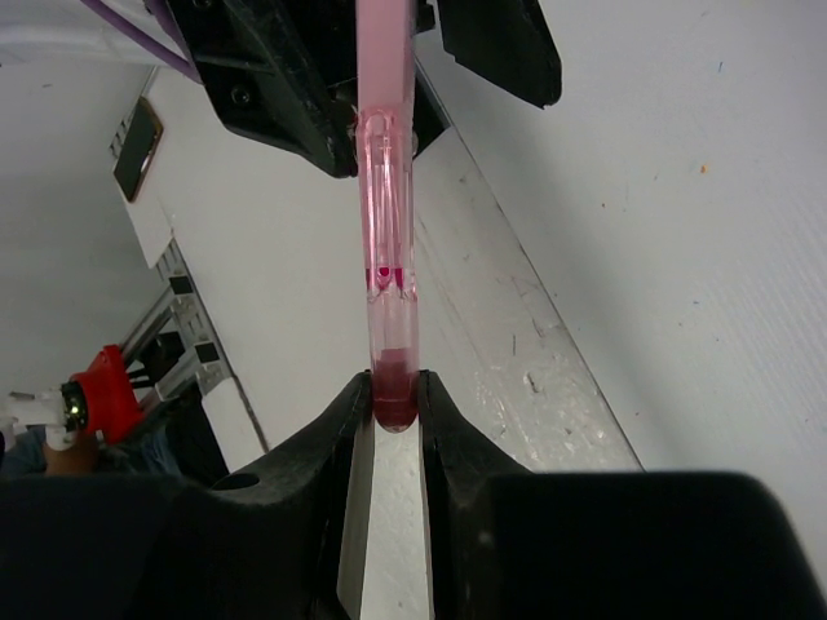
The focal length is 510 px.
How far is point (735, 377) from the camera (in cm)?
34.7
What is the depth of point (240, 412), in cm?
72.5
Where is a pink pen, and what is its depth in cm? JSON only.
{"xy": [385, 113], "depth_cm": 12.5}
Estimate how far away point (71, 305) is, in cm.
123.0
